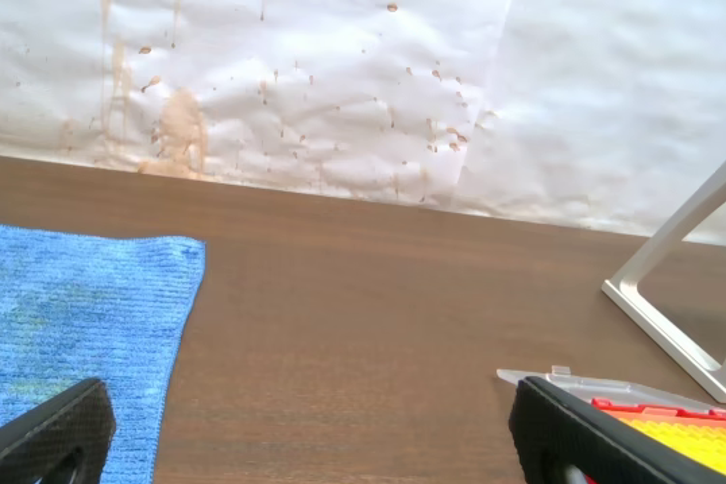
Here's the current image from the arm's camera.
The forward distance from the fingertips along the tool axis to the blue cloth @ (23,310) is 7 inches.
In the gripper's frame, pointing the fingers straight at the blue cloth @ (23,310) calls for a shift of 9 inches left and 5 inches down.
